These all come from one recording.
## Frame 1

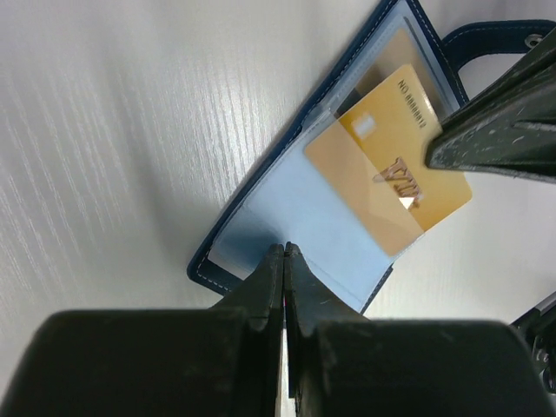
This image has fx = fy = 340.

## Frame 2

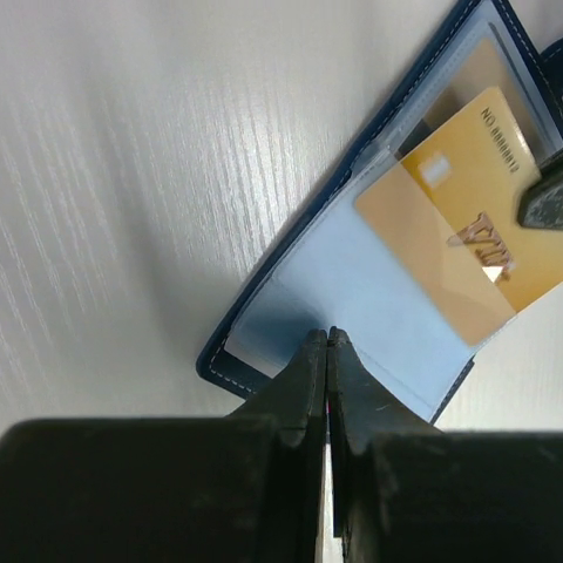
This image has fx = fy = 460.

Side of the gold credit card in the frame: right.
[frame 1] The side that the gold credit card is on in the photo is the right.
